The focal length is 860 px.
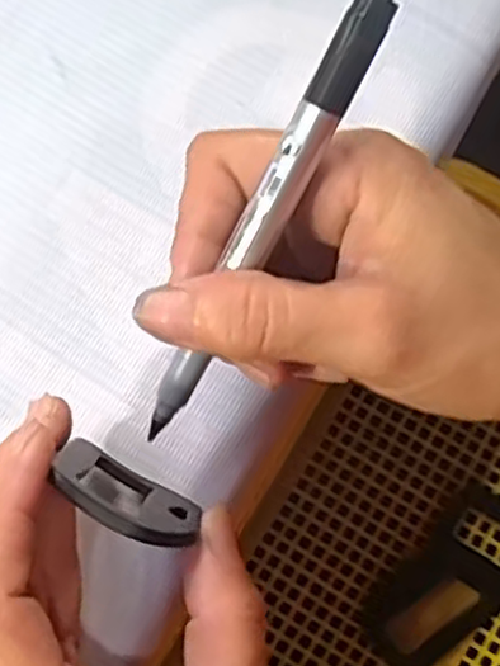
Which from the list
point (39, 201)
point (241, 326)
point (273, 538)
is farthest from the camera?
point (273, 538)

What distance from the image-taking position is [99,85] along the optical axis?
296mm

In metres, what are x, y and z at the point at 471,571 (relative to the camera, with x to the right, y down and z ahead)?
(0.104, 0.114, 0.426)

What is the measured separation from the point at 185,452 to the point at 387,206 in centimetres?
9.9

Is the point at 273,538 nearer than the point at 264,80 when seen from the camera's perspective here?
No

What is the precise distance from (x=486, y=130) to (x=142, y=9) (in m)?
0.374

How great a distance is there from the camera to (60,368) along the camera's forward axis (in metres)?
0.265

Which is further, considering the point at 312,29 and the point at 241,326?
the point at 312,29

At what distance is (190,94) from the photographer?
29.6cm

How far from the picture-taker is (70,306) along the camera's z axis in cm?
27.2

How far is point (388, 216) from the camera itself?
0.204m

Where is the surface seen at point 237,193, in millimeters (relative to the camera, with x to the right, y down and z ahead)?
(-3, -34, 212)

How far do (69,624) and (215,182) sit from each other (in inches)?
4.66

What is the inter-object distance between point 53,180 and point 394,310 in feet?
0.453

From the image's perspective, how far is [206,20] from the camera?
0.304 metres

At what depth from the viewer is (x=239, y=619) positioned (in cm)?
20.9

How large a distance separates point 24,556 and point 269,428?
99 millimetres

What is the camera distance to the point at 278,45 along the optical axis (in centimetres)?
30.3

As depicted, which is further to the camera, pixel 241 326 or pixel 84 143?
pixel 84 143

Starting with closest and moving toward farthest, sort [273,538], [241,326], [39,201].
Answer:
1. [241,326]
2. [39,201]
3. [273,538]

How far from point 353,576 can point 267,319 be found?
0.836 ft

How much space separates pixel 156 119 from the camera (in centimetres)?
29.3

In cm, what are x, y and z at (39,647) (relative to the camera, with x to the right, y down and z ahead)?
(-4.5, 6.7, 17.9)
